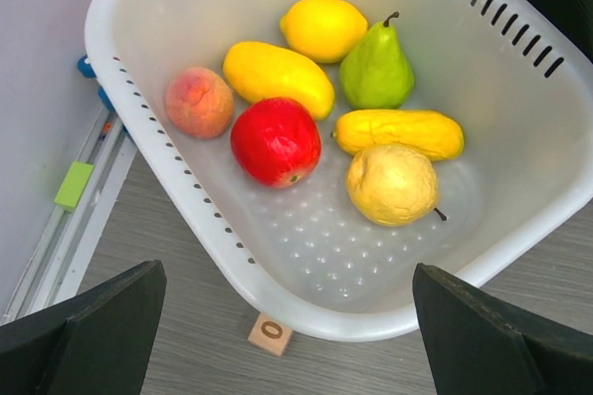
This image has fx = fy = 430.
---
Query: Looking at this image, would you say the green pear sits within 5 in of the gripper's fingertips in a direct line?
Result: No
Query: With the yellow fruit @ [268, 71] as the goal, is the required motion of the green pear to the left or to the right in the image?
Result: left
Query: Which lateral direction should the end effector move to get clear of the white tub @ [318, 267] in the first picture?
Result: left
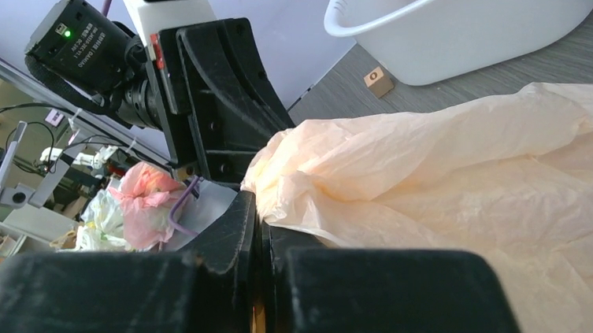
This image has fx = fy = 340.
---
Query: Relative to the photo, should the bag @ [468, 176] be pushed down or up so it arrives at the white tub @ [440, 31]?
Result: up
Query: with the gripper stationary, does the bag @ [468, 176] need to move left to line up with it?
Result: Yes
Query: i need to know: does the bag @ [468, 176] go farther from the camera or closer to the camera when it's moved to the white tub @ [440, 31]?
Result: farther
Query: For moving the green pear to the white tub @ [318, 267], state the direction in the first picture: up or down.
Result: down
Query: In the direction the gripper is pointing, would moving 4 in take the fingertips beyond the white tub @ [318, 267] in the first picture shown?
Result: No
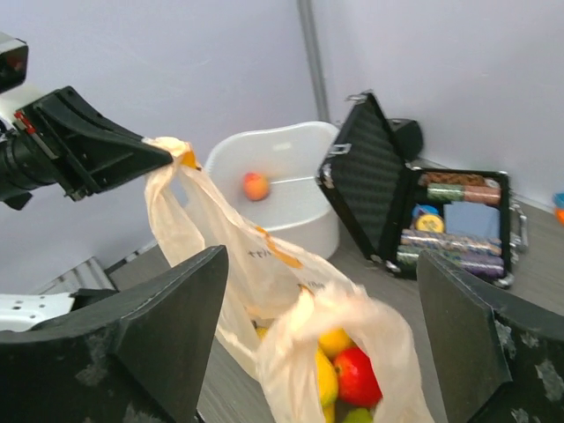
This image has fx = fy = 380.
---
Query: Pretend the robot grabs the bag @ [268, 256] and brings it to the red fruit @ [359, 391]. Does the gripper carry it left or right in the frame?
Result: right
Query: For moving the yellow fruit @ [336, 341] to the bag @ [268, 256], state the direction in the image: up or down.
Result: up
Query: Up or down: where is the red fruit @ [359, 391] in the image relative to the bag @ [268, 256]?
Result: down
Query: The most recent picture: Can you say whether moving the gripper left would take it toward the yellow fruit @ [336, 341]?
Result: No
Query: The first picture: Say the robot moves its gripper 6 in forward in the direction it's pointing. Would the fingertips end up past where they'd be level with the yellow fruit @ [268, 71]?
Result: No
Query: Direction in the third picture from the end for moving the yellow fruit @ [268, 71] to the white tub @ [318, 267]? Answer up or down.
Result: down
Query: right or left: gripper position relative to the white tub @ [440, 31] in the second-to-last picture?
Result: left
